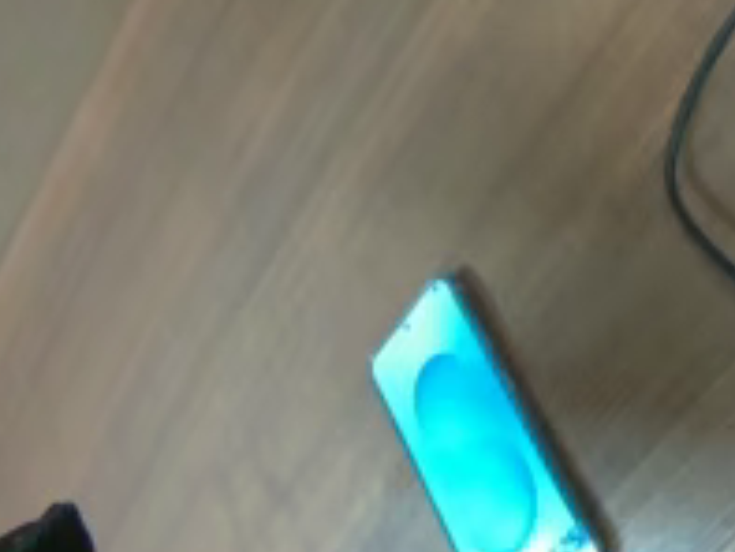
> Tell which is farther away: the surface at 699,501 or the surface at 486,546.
surface at 486,546
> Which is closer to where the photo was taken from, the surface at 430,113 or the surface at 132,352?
surface at 430,113
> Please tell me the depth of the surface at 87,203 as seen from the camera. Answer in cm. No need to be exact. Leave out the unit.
83
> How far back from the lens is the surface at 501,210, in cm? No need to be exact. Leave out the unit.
53
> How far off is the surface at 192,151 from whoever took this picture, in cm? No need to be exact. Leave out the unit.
73
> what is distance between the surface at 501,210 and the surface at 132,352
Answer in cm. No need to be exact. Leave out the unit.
32
